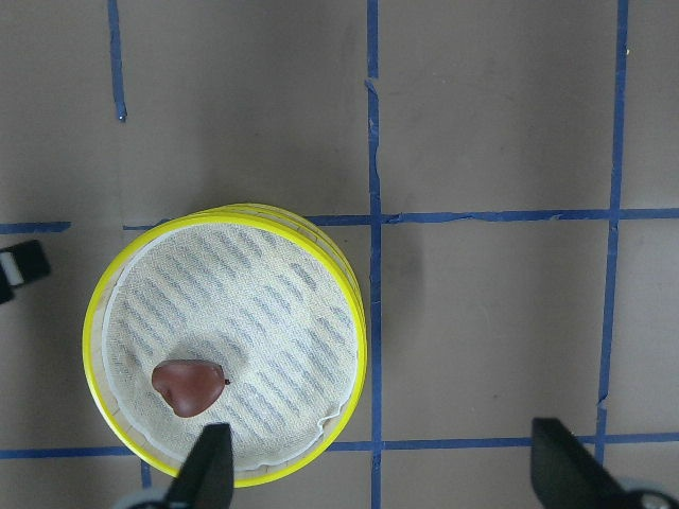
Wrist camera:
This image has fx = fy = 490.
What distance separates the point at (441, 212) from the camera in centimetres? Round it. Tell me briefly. It's 48 cm away.
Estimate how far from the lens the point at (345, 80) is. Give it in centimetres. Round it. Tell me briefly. Somewhere near 47 cm.
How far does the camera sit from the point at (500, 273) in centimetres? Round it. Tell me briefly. Estimated at 49 cm.
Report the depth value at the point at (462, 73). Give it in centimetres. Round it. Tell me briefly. It's 47 cm away.
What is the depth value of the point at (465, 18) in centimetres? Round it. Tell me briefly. Looks like 46 cm.
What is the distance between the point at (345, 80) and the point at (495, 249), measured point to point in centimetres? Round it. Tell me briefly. That's roughly 22 cm.
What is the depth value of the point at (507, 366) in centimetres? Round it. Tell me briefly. Looks like 51 cm.
